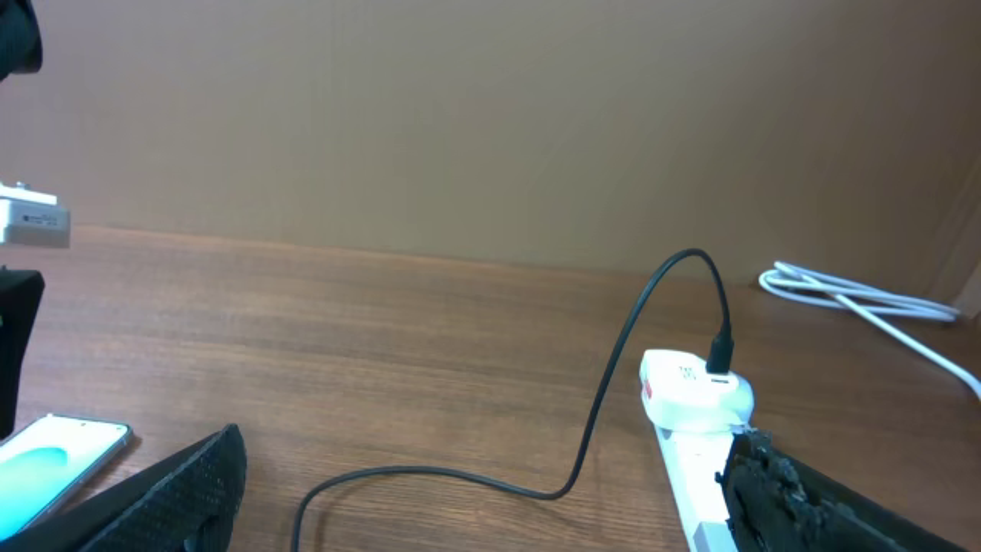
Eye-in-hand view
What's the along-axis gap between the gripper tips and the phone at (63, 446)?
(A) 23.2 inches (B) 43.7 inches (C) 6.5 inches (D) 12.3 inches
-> (C) 6.5 inches
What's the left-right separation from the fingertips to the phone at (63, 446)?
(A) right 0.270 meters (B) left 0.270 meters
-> (B) left 0.270 meters
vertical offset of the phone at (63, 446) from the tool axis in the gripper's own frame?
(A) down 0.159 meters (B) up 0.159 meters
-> (A) down 0.159 meters
